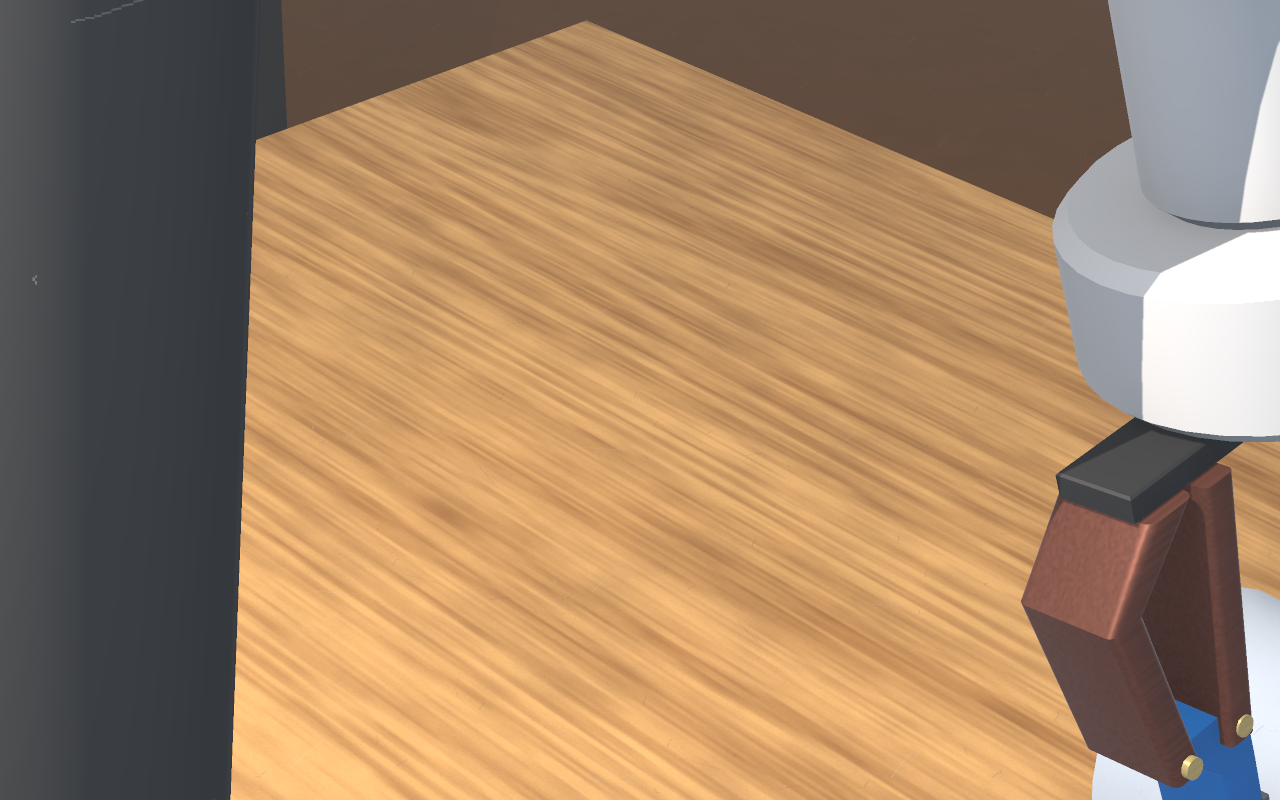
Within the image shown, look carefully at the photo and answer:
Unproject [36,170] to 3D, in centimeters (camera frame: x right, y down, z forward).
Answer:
(-8.0, -3.0, 30.4)

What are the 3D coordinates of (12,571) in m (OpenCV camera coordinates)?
(-0.092, 0.025, 0.336)

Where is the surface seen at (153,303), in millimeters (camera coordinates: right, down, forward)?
(-69, -14, 323)

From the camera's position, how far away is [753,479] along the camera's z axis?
988mm

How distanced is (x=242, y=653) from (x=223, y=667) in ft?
1.66

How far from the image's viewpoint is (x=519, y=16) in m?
3.54

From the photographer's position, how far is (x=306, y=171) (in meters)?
1.22

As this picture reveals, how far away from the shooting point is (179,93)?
310 millimetres

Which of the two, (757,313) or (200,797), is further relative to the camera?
(757,313)

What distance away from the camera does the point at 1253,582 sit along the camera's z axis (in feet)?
3.08

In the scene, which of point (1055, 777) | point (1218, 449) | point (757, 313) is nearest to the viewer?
point (1218, 449)

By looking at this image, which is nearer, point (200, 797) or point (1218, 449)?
point (200, 797)

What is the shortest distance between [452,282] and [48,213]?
0.82 metres

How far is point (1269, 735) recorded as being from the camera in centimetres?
48.5

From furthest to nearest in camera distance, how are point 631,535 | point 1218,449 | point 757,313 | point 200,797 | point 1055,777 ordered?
point 757,313
point 631,535
point 1055,777
point 1218,449
point 200,797

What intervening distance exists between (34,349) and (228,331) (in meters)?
0.03

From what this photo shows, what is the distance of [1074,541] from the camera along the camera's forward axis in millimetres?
422

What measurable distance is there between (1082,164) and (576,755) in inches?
97.30

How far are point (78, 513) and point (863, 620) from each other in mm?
602

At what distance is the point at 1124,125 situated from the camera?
3290 millimetres

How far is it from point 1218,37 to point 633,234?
788 millimetres

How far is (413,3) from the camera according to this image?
356.4 centimetres
